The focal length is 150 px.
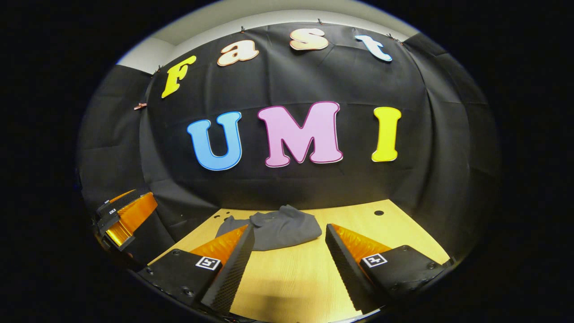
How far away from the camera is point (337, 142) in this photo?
602 millimetres

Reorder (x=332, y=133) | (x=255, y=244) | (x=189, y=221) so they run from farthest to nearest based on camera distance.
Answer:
(x=189, y=221)
(x=332, y=133)
(x=255, y=244)

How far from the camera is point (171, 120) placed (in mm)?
594

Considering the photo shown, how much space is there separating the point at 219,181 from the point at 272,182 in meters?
0.305

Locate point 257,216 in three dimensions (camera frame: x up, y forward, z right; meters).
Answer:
(-0.320, 0.736, -0.166)

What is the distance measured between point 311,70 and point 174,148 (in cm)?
87.4

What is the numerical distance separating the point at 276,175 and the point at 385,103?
67.7 cm

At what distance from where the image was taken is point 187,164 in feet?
2.273

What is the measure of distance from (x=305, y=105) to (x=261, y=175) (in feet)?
1.379

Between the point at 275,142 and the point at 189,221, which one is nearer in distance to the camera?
the point at 275,142

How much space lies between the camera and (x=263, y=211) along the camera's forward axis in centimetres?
82.4

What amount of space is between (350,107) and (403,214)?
64.5cm

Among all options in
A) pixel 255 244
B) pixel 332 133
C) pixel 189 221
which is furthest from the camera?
pixel 189 221

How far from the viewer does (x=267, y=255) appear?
42.5 centimetres

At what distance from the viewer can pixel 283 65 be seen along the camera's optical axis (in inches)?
19.73

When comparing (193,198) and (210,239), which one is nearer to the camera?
(210,239)

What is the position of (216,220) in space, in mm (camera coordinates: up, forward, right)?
(-375, 734, -427)

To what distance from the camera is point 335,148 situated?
610 mm

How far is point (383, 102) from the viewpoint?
1.686 feet

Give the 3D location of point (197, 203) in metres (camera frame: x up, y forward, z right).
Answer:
(-0.301, 0.825, -0.625)

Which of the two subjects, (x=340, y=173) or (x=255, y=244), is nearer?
(x=255, y=244)

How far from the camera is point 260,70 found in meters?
0.509

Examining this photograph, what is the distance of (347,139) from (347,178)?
21.6 cm
